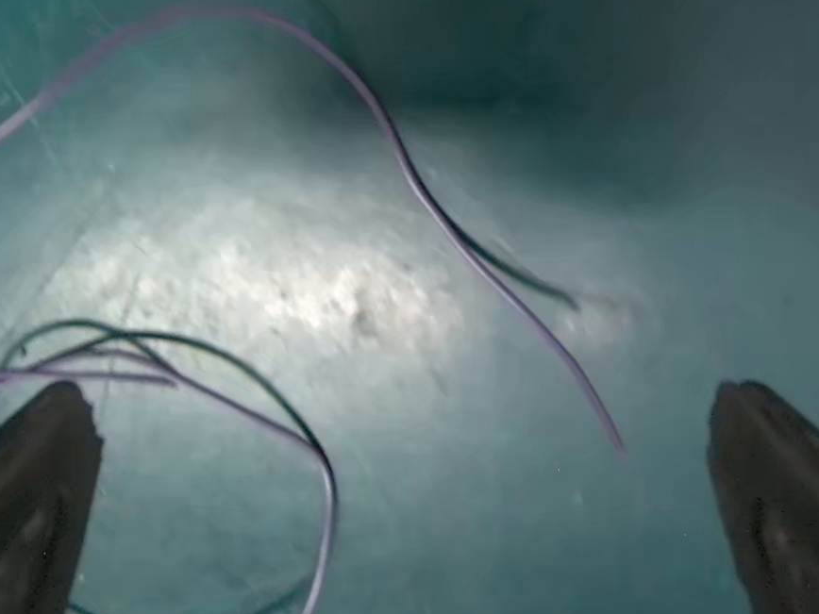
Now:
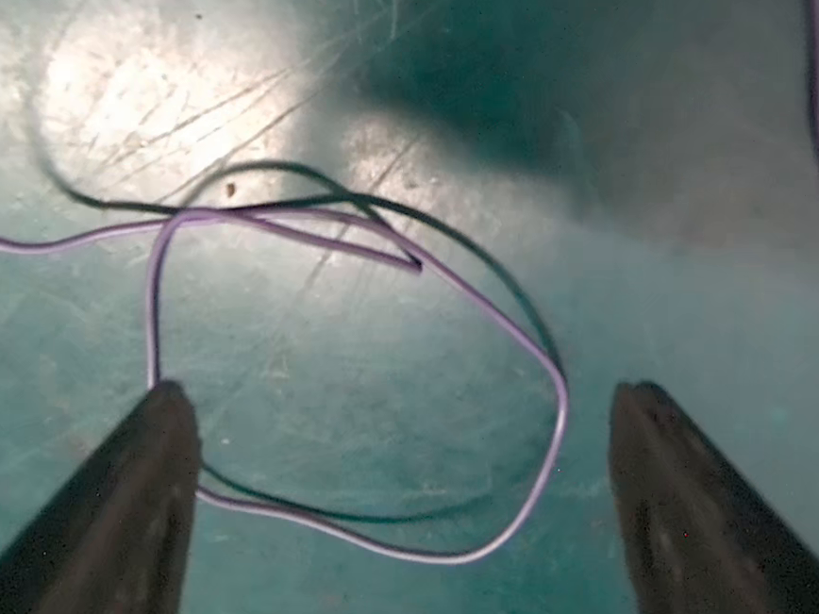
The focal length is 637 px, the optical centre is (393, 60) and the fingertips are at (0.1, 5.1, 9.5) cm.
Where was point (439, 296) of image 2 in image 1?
[198, 401]
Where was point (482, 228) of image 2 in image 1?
[213, 334]
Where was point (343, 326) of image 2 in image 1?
[138, 446]
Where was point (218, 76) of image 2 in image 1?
out of view
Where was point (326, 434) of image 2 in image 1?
[157, 550]
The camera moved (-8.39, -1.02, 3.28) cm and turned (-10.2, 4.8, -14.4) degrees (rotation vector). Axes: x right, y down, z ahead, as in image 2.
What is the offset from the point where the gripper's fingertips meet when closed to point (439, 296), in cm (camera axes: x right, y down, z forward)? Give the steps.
Same point in image 1: (198, 401)
Lens distortion: small
Corrected for the turn = (198, 401) rotated by (10.2, -4.8, 14.4) degrees = (91, 214)
Parallax in x = 91 − 439 = -348 px
Pixels from centre = 91 − 393 = -302 px
Depth = (focal length × move right − pixels from centre × move ahead) ÷ parallax = (637 × (-8.39) − (-302) × 3.28) ÷ (-348) = (-5344.43 − (-990.56)) ÷ (-348) = -4353.87 ÷ (-348) = 12.5 cm
Right of the camera ≈ 0.9 cm
Down from the camera ≈ 4.3 cm
Offset = (right, down, depth) − fingertips = (0.9, 4.3, 12.5) − (0.1, 5.1, 9.5) = (0.8, -0.8, 3.0) cm
Between the fingers? no
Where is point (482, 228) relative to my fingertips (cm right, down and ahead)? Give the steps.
Same point in image 1: (213, 334)
Lens distortion: small
Corrected for the turn = (213, 334) rotated by (10.2, -4.8, 14.4) degrees = (117, 158)
Parallax in x = 117 − 482 = -365 px
Pixels from centre = 117 − 393 = -276 px
Depth = (focal length × move right − pixels from centre × move ahead) ÷ parallax = (637 × (-8.39) − (-276) × 3.28) ÷ (-365) = (-5344.43 − (-905.28)) ÷ (-365) = -4439.15 ÷ (-365) = 12.2 cm
Right of the camera ≈ 1.7 cm
Down from the camera ≈ 3.0 cm
Offset = (right, down, depth) − fingertips = (1.7, 3.0, 12.2) − (0.1, 5.1, 9.5) = (1.6, -2.1, 2.7) cm
Between the fingers? no
